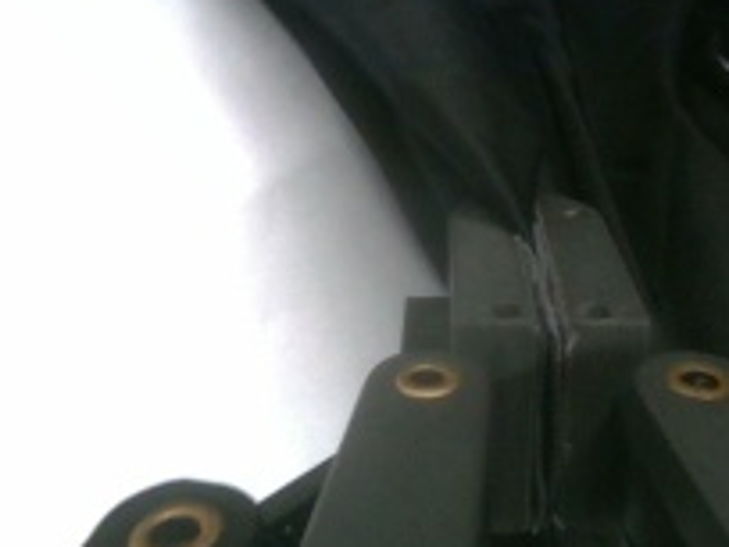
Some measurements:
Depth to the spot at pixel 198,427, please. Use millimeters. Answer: Roughly 132 millimeters
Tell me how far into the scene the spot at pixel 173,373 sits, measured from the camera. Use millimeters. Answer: Roughly 134 millimeters
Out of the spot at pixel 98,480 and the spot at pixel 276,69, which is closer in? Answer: The spot at pixel 98,480
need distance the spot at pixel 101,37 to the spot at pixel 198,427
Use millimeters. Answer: Roughly 80 millimeters
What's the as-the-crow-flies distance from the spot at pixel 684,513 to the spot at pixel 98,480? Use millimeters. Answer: Roughly 93 millimeters
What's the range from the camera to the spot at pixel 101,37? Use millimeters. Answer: Roughly 157 millimeters
